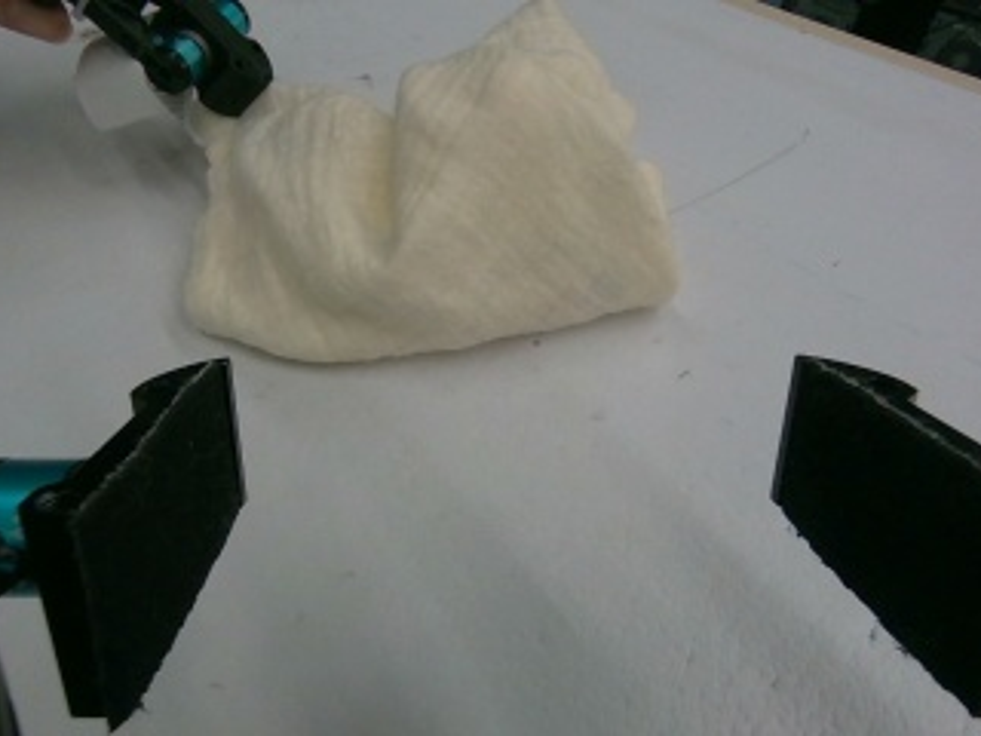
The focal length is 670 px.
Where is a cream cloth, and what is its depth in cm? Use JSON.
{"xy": [449, 225], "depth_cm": 17.7}
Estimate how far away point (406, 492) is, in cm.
16.6
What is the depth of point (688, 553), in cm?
15.6
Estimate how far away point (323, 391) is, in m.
0.188
